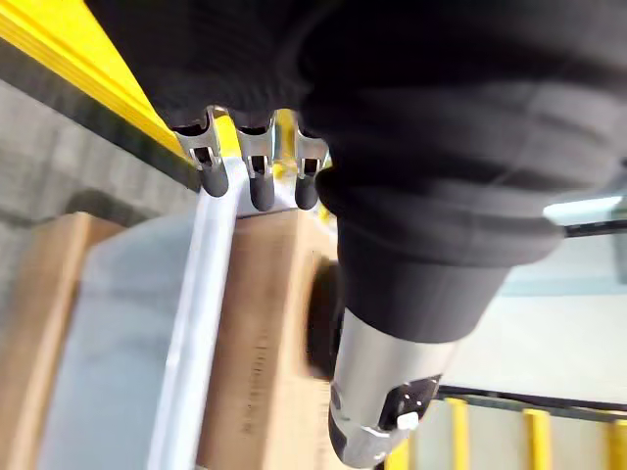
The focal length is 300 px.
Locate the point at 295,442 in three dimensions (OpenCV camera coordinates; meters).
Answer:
(-0.019, 0.159, 0.242)

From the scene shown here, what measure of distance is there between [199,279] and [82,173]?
1.901 ft

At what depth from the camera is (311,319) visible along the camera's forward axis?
0.265 metres

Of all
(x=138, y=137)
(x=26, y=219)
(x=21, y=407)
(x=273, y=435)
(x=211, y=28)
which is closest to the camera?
(x=211, y=28)

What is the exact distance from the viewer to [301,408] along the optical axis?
250 millimetres

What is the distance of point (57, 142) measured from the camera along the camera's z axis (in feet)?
1.898

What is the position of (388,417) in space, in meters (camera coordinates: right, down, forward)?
(0.023, 0.058, 0.100)

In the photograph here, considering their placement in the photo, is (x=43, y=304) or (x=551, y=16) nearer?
(x=551, y=16)

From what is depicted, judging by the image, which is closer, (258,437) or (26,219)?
(258,437)

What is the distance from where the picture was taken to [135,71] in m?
0.079

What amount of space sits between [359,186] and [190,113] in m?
0.067

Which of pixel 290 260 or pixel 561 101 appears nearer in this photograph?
pixel 561 101

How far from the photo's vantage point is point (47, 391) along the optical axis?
1.062 ft

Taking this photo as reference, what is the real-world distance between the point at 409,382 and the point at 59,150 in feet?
2.489

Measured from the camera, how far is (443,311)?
7.2 centimetres

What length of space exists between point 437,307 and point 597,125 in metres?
0.046

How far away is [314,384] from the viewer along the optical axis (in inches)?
10.61

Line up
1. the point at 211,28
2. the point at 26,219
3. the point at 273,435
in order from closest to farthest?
the point at 211,28, the point at 273,435, the point at 26,219

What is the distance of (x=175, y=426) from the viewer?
0.203m

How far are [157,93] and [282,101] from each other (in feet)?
0.125

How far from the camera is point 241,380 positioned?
239mm

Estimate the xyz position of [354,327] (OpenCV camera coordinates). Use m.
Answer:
(0.010, 0.025, 0.089)

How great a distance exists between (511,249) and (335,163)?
0.137ft
